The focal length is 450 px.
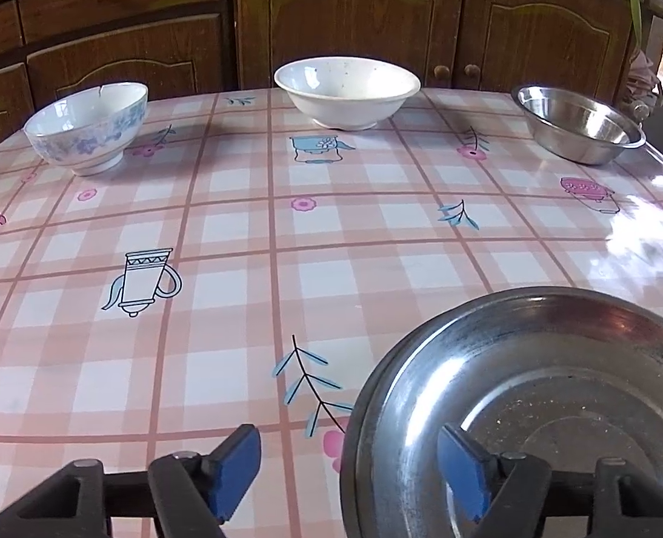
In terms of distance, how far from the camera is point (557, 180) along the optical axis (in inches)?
16.28

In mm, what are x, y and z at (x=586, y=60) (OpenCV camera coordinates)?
(490, -433, 724)

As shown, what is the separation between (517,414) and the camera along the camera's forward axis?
191 millimetres

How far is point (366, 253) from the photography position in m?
0.306

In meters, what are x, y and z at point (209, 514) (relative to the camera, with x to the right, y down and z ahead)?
(-0.023, 0.044, 0.071)

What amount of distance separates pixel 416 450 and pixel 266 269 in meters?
0.162

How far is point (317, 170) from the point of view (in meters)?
0.394

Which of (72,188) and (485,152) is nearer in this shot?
(72,188)

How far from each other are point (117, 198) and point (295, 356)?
23.9 centimetres

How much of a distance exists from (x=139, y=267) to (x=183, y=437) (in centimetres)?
14.1

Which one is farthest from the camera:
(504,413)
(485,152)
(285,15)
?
(285,15)

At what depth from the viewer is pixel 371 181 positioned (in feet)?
1.253

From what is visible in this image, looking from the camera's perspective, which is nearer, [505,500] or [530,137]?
[505,500]

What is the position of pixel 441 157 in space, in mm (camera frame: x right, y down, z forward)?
(107, -113, 429)

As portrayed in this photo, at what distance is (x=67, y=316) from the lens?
0.854 ft

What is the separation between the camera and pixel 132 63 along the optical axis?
0.678 metres

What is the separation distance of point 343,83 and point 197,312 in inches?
14.25

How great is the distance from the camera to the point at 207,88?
73.3cm

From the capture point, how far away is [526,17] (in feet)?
2.215

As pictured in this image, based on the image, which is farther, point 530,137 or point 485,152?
point 530,137

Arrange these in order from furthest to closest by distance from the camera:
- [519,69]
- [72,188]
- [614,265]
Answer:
[519,69] > [72,188] > [614,265]

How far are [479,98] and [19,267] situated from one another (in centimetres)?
58.0
